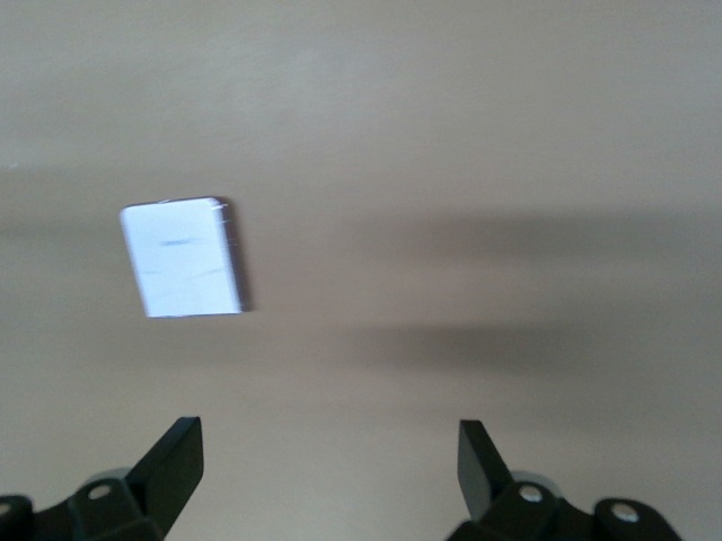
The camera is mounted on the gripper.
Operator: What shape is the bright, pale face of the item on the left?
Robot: Rectangular with rounded corners
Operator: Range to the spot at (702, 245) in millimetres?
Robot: 278 millimeters
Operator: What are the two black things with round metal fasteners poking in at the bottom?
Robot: They are the fingers of a gripper.
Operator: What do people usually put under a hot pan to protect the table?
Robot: A trivet
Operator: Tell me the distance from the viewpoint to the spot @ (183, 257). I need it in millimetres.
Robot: 300 millimeters
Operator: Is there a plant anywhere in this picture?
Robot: No, there isn't.
